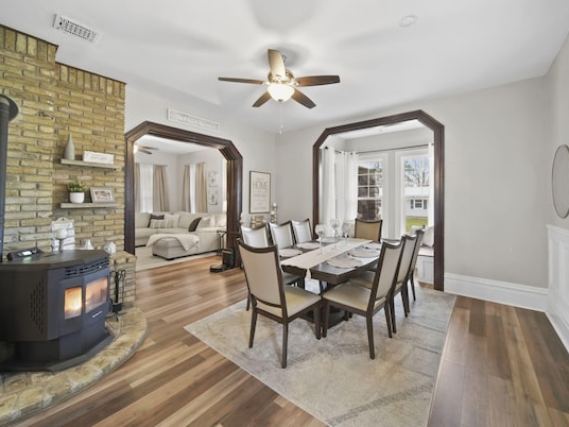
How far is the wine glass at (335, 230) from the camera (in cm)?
332.4
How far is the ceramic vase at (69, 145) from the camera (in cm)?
276.2
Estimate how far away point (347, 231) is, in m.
3.305
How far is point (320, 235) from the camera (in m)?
3.036
